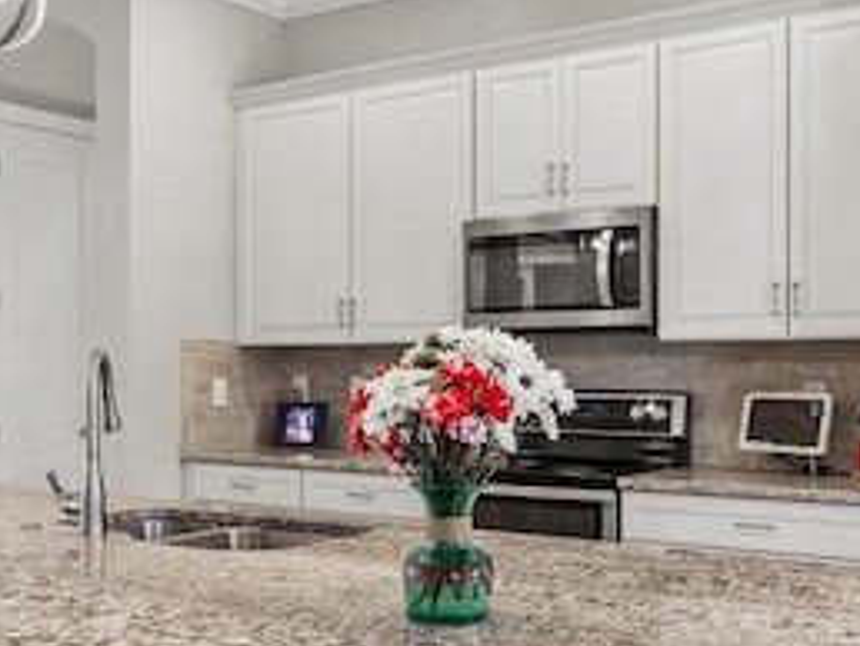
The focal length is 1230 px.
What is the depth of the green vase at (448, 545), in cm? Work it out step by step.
Endpoints: (452, 480), (451, 627)
True size ≈ 19.0 cm
Size in the image = sqrt((452 - 451)^2 + (627 - 480)^2) = 147 px
Depth = focal length * true size / size in the image = 1230 * 19.0 / 147 = 159.0 cm
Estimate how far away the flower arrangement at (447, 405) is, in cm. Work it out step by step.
Endpoints: (347, 408), (576, 408)
True size ≈ 28.6 cm
Size in the image = 576 - 347 = 229 px
Depth = focal length * true size / size in the image = 1230 * 28.6 / 229 = 153.6 cm
